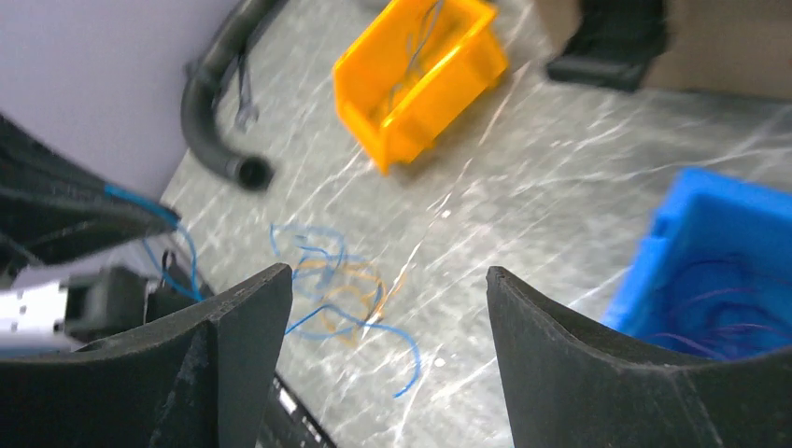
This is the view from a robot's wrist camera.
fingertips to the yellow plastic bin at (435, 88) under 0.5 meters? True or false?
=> true
